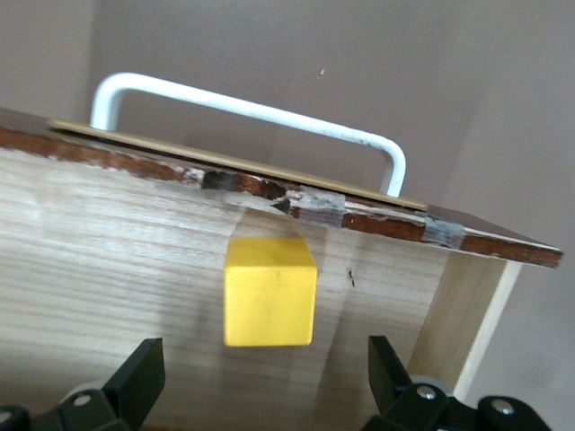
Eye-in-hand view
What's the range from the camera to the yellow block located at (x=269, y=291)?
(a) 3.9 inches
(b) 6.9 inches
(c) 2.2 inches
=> b
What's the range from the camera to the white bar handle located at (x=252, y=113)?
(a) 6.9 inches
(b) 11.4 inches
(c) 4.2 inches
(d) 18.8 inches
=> a
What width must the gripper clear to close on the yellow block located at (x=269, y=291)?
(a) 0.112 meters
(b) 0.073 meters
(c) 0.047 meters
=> c
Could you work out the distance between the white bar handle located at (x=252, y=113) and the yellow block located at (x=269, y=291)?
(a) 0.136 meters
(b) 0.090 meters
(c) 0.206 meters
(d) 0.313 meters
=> b
